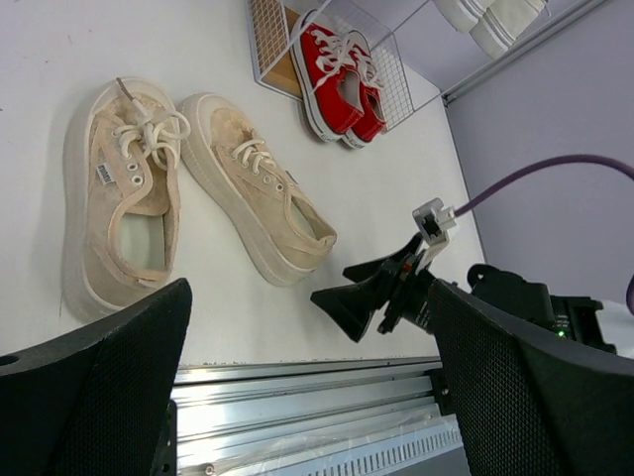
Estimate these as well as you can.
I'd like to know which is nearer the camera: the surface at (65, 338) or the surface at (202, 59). surface at (65, 338)
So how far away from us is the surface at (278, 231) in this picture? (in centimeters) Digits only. 44.9
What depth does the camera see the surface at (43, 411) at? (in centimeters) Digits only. 6.8
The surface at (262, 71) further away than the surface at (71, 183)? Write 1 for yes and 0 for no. 1
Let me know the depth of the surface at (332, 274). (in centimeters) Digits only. 55.0
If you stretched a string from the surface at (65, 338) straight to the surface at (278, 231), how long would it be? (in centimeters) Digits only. 36.0
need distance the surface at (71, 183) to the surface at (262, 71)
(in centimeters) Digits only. 33.4
